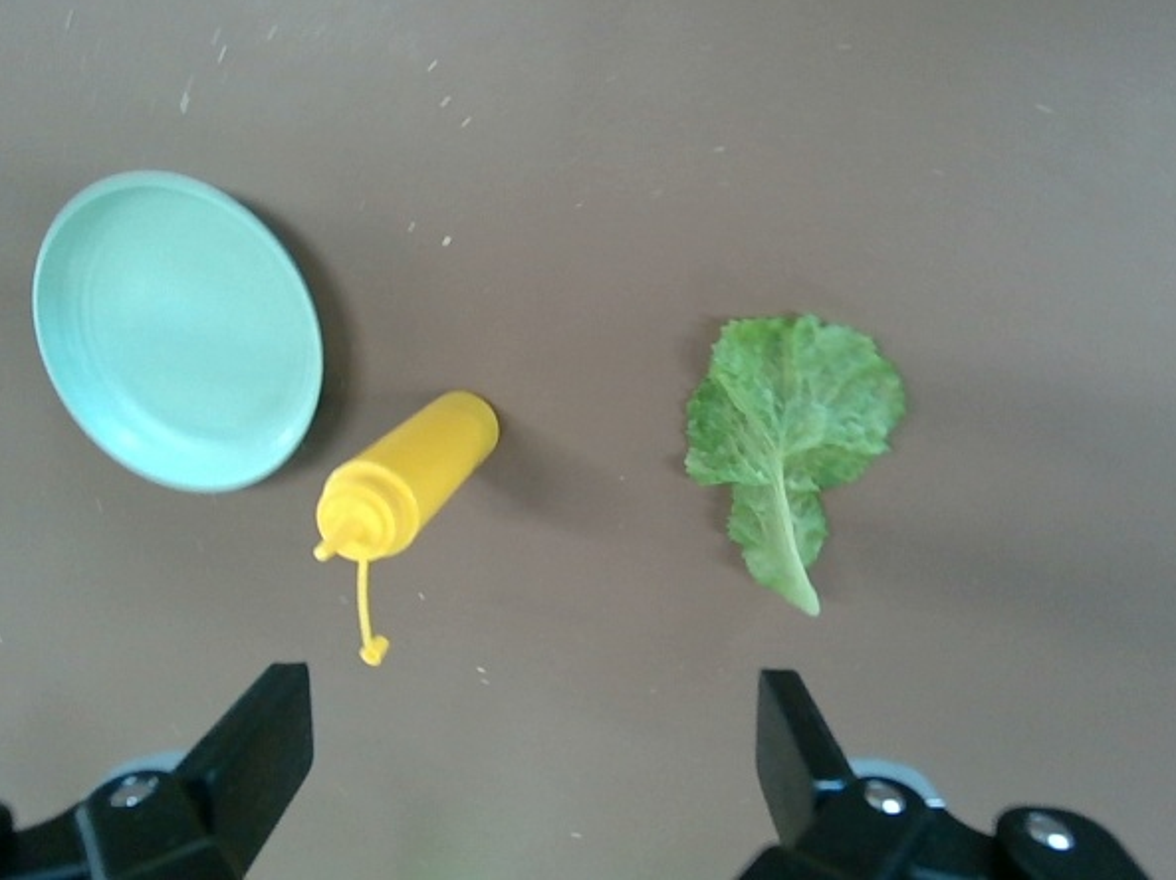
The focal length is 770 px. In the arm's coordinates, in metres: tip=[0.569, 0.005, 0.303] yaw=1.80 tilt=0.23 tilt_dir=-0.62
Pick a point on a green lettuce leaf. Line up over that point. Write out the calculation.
Green lettuce leaf: pixel (796, 405)
Going straight down, the gripper lands at: (659, 371)
Gap right in the picture: about 0.078 m
Gap up in the picture: about -0.012 m
Picture right, in the arm's axes = (cos(yaw), sin(yaw)) = (cos(1.80), sin(1.80)) = (-0.227, 0.974)
Picture up, in the arm's axes = (-sin(yaw), cos(yaw)) = (-0.974, -0.227)
Move = gap right * picture right + gap up * picture up = 0.078 * (-0.227, 0.974) + (-0.012) * (-0.974, -0.227) = (-0.006, 0.079) m
Goal = tip + move = (0.569, 0.005) + (-0.006, 0.079) = (0.563, 0.084) m
Length of the move = sqrt((-0.006)^2 + 0.079^2) = 0.079 m
Lined up to begin with (within 0.02 m)? 0.079 >= 0.02, so no
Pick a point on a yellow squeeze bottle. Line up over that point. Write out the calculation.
Yellow squeeze bottle: pixel (381, 494)
Going straight down, the gripper lands at: (659, 371)
Gap right in the picture: about -0.111 m
Gap up in the picture: about -0.026 m
Picture right, in the arm's axes = (cos(yaw), sin(yaw)) = (cos(1.80), sin(1.80)) = (-0.227, 0.974)
Picture up, in the arm's axes = (-sin(yaw), cos(yaw)) = (-0.974, -0.227)
Move = gap right * picture right + gap up * picture up = -0.111 * (-0.227, 0.974) + (-0.026) * (-0.974, -0.227) = (0.051, -0.102) m
Goal = tip + move = (0.569, 0.005) + (0.051, -0.102) = (0.620, -0.097) m
Length of the move = sqrt(0.051^2 + (-0.102)^2) = 0.114 m
Lined up to begin with (within 0.02 m)? 0.114 >= 0.02, so no
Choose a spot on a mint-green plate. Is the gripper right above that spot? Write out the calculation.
Mint-green plate: pixel (179, 339)
Going straight down, the gripper lands at: (659, 371)
Gap right in the picture: about -0.316 m
Gap up in the picture: about 0.012 m
Picture right, in the arm's axes = (cos(yaw), sin(yaw)) = (cos(1.80), sin(1.80)) = (-0.227, 0.974)
Picture up, in the arm's axes = (-sin(yaw), cos(yaw)) = (-0.974, -0.227)
Move = gap right * picture right + gap up * picture up = -0.316 * (-0.227, 0.974) + 0.012 * (-0.974, -0.227) = (0.060, -0.311) m
Goal = tip + move = (0.569, 0.005) + (0.060, -0.311) = (0.629, -0.306) m
Length of the move = sqrt(0.060^2 + (-0.311)^2) = 0.317 m
Lined up (within 0.02 m)? 0.317 >= 0.02, so no
